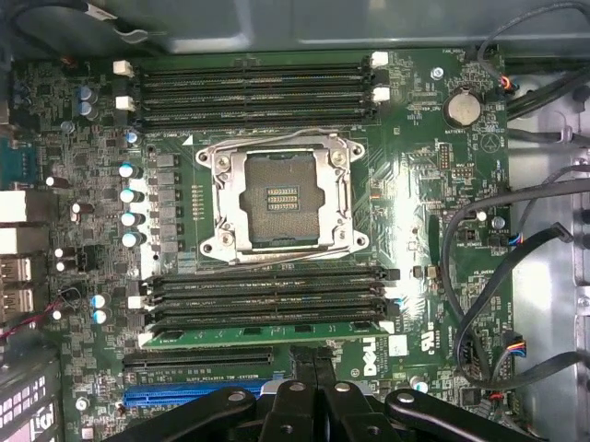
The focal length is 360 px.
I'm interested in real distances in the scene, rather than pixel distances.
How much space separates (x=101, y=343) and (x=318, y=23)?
229 mm

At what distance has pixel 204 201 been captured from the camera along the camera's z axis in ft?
0.729

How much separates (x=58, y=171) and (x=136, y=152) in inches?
1.96

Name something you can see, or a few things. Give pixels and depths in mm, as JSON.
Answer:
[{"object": "ram", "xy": [268, 332], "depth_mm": 208}, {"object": "white end latches", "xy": [135, 302], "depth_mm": 204}, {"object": "empty CPU socket", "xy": [281, 198], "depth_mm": 221}]

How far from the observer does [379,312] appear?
0.700 feet

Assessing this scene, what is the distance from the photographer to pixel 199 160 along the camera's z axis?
0.222m

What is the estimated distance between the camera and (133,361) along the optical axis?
216 millimetres

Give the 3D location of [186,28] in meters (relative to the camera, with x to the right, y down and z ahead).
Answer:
(-0.060, -0.110, 0.200)

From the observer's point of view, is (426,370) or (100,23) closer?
(100,23)

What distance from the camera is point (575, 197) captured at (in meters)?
0.239

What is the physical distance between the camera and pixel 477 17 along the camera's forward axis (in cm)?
19.6

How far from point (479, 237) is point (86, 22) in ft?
0.826

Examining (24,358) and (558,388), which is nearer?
(24,358)

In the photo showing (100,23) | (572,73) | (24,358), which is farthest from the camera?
(572,73)

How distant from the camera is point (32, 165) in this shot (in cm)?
21.8

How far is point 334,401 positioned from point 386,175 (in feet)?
0.511

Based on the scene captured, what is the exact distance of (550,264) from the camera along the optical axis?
9.49 inches

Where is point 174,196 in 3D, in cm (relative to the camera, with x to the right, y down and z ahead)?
(-7.1, -1.7, 21.6)
